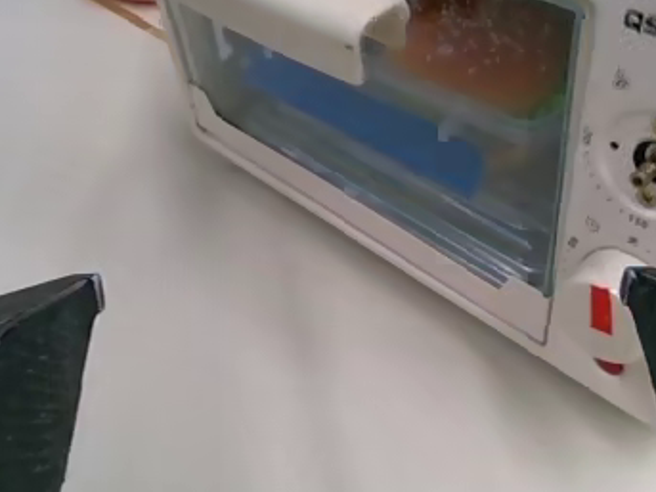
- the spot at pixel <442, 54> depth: 0.28 metres
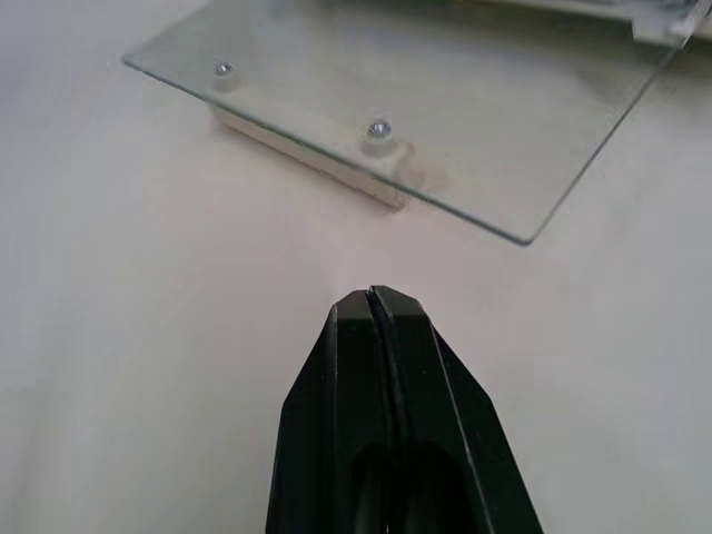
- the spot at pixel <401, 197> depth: 0.17 metres
